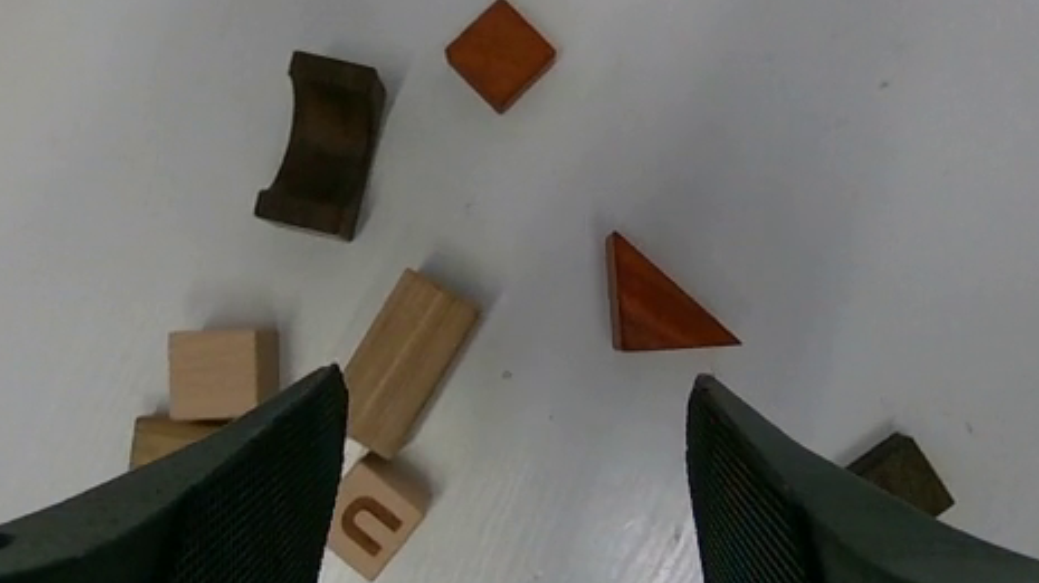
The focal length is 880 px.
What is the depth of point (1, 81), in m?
0.32
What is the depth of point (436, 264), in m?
0.33
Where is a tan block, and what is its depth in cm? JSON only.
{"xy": [383, 503], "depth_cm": 29.4}
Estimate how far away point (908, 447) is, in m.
0.32
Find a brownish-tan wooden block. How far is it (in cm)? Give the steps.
Position in the image: (224, 371)
Endpoints: (170, 376), (278, 376)
Span in pixels = 278 - 170 = 108 px
True span ≈ 3.6 cm
Distance from the camera = focal length · true span / span in pixels = 880 · 3.6 / 108 = 29.3 cm
